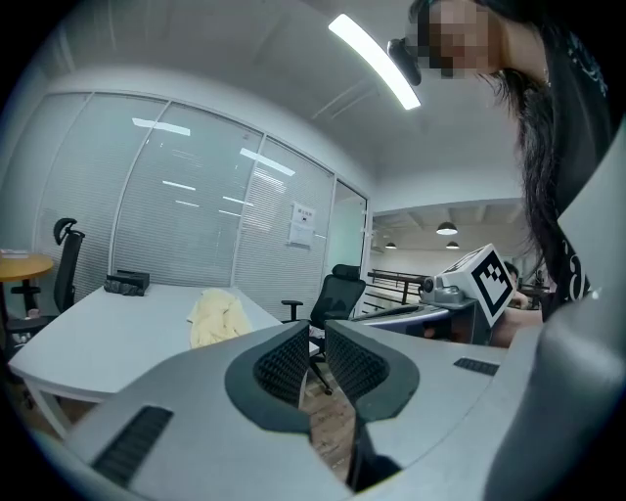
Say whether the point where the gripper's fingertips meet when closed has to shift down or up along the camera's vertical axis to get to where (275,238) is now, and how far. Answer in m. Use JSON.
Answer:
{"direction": "up", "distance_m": 0.175}

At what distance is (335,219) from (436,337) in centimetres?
202.2

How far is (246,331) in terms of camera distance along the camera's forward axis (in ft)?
1.729

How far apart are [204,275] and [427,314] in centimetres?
139.5

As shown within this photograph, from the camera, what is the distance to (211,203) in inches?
42.39

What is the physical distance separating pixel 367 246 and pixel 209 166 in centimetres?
247.0

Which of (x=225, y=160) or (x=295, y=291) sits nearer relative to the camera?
(x=225, y=160)

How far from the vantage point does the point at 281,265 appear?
59.76 inches

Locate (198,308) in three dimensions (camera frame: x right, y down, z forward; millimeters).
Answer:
(-569, 290, 593)

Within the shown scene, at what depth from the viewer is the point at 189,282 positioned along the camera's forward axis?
97.8 centimetres

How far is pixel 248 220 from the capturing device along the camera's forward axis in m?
1.293

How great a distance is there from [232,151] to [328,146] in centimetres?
137.2

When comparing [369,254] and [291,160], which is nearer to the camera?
[291,160]

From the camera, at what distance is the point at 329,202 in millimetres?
1926

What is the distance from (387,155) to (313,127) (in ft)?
5.529

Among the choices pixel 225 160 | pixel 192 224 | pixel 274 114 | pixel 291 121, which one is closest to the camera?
pixel 192 224

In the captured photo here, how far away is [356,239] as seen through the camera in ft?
7.878

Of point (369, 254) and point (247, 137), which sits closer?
point (247, 137)

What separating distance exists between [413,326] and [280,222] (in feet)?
4.906

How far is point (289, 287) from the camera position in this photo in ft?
5.180

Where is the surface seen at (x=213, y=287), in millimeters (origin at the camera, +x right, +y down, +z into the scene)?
(-852, 317, 1106)

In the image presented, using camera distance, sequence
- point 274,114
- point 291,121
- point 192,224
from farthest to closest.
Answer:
point 291,121 > point 274,114 > point 192,224

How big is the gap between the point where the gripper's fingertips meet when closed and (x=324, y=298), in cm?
149.3

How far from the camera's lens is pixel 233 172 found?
1169 millimetres

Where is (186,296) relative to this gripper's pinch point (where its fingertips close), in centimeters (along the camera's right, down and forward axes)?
(-78.5, 23.3, 60.8)

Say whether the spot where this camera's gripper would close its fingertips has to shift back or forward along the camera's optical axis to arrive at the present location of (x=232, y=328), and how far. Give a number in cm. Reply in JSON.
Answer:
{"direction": "forward", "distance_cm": 40.7}

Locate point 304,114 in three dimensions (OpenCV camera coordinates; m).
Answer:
(-0.120, -1.879, 1.623)
